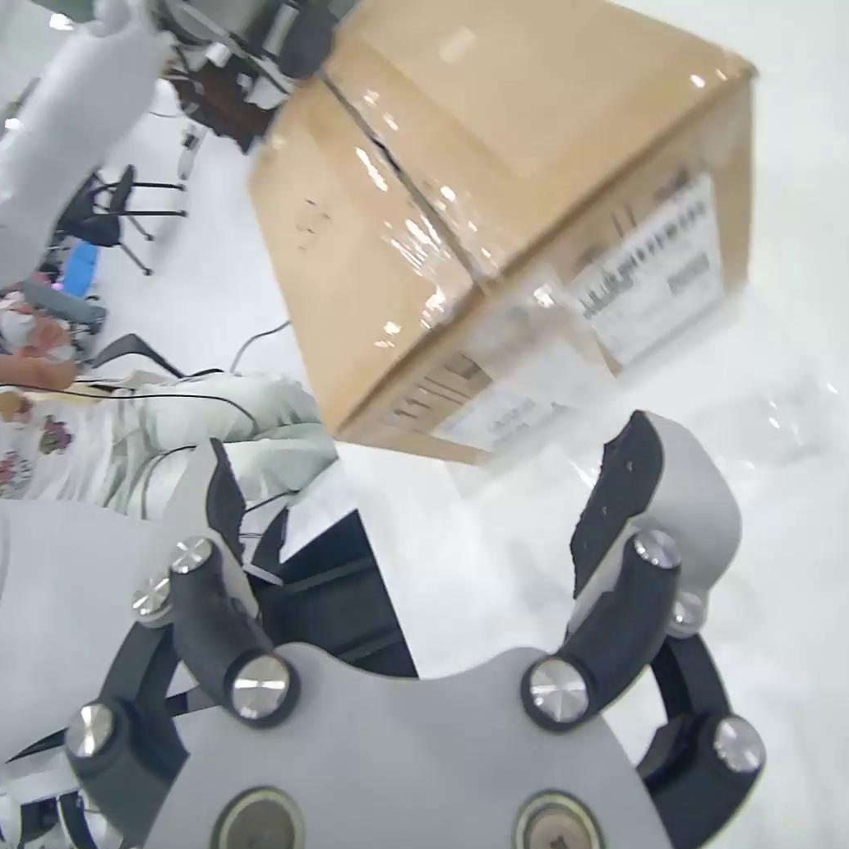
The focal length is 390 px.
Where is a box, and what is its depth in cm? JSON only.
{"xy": [499, 200], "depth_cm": 17.5}
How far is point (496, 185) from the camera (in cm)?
17.8
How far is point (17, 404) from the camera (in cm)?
76.9
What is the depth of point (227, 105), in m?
2.145
